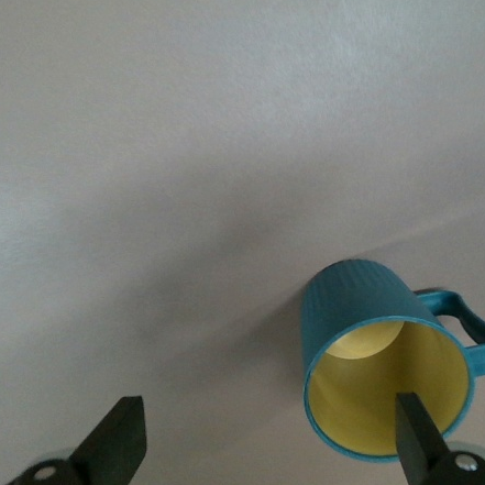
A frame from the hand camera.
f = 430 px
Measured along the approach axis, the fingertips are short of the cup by 13.5 cm.
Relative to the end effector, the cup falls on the right.
